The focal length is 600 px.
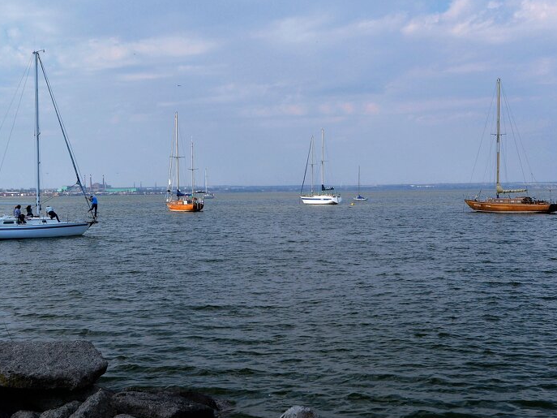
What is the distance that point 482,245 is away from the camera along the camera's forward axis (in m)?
39.9

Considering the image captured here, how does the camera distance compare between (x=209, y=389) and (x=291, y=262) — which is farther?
(x=291, y=262)

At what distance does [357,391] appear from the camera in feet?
38.1

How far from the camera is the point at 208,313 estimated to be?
63.6ft

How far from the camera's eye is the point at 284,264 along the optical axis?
31.8 m

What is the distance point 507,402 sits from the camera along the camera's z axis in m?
10.7

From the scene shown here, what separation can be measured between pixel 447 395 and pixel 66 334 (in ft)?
36.0

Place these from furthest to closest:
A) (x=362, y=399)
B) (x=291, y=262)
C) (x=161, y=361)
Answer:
(x=291, y=262), (x=161, y=361), (x=362, y=399)

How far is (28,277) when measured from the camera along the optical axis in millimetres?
29000

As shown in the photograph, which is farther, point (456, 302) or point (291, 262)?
point (291, 262)

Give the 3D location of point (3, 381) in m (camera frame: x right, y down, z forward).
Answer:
(-4.39, 2.78, 9.90)

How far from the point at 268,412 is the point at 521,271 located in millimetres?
20035

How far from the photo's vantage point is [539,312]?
717 inches

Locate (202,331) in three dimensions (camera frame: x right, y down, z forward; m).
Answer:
(-2.13, 3.46, 16.94)

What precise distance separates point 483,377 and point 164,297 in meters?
13.4

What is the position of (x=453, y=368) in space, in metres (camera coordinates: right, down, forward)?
(3.86, 3.51, 12.80)

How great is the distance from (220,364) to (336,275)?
13980 millimetres

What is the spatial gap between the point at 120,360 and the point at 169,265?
17920 millimetres

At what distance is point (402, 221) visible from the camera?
6989 centimetres

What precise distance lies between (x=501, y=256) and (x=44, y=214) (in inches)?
1440

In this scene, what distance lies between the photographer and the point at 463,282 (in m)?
24.1

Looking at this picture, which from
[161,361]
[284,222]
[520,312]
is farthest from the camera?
[284,222]

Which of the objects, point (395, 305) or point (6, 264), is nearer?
point (395, 305)
